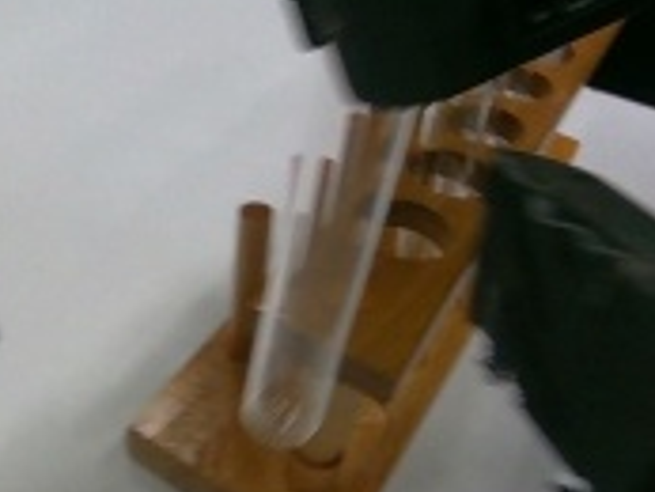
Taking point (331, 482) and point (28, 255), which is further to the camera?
point (28, 255)

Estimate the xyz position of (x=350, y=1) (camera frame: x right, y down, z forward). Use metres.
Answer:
(0.003, -0.030, 0.102)

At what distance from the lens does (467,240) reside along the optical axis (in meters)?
0.21

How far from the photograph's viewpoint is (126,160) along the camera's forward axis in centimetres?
35.3

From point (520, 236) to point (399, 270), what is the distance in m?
0.10

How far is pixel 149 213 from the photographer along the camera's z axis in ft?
1.08

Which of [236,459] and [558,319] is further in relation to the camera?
[236,459]

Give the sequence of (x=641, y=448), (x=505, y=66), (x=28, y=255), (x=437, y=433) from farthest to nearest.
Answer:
1. (x=28, y=255)
2. (x=437, y=433)
3. (x=505, y=66)
4. (x=641, y=448)

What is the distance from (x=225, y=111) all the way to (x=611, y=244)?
0.32 metres

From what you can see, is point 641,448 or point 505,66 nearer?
point 641,448

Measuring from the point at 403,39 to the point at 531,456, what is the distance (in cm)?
20.0

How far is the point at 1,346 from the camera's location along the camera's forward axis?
0.872 ft

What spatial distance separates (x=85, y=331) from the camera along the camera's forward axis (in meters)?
0.28

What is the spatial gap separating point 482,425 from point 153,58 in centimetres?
25.2

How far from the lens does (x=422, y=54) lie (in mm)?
106

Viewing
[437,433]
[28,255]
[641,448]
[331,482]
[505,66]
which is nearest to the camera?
[641,448]

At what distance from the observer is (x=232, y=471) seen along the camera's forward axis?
0.23 m

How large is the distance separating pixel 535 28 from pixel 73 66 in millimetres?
343

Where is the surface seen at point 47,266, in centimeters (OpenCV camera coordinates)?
(-10.5, 0.8, 29.6)

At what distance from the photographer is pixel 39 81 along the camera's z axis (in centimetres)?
39.1

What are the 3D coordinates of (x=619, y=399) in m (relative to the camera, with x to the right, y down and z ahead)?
(0.026, 0.014, 0.085)

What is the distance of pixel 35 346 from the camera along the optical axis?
26.9 centimetres

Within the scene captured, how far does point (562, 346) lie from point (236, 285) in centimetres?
15.9
